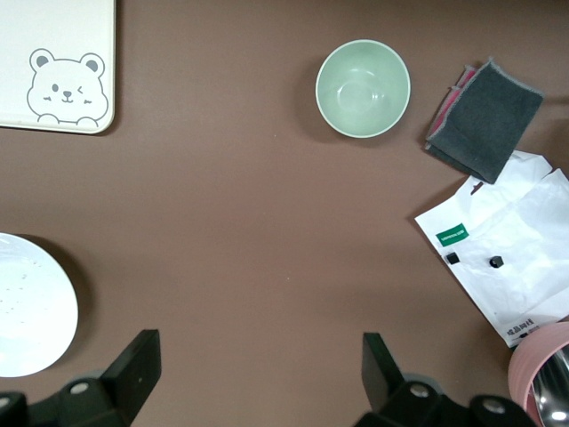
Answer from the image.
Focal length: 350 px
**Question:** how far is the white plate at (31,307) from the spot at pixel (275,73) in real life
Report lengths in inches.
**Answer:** 20.4 in

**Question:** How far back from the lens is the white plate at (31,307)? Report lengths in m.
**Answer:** 0.534 m

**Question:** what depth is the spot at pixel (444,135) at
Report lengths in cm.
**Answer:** 47.8 cm

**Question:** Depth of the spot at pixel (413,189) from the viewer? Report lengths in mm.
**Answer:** 510 mm

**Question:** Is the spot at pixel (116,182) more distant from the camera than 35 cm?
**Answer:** yes

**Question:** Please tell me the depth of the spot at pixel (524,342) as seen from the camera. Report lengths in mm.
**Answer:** 513 mm

